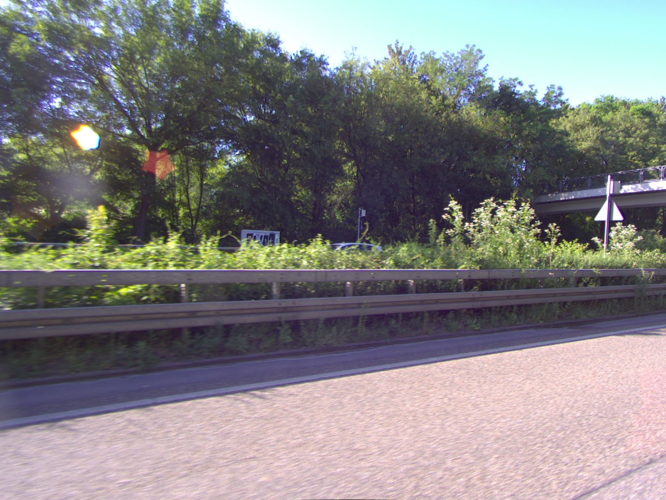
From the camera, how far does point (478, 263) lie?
8477 millimetres

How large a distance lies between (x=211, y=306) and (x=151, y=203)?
2290 cm

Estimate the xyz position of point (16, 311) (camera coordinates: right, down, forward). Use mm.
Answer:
(-3449, 650, 4622)

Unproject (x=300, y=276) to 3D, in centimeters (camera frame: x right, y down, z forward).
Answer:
(-51, 40, 643)

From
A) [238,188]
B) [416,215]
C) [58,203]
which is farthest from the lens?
[416,215]

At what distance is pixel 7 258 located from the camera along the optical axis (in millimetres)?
5535

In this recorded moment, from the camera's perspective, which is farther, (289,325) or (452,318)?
(452,318)

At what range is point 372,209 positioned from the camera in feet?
88.0

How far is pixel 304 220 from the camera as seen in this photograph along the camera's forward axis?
2698 centimetres

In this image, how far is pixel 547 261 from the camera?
10.6 metres

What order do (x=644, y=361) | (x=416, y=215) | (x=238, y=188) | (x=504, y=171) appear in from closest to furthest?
(x=644, y=361), (x=238, y=188), (x=504, y=171), (x=416, y=215)

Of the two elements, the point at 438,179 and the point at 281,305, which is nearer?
the point at 281,305

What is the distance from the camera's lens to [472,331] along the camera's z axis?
7622mm

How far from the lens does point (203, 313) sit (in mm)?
5638

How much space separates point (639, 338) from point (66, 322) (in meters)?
9.03

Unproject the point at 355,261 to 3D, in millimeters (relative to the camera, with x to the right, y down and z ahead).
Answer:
(427, 214, 7715)

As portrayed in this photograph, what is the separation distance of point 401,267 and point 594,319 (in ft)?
16.5

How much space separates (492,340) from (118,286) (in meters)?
5.84

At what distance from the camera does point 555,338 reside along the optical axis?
714 centimetres

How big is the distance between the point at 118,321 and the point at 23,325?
3.07 ft

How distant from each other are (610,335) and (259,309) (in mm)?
6557

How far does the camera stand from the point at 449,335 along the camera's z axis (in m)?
7.33
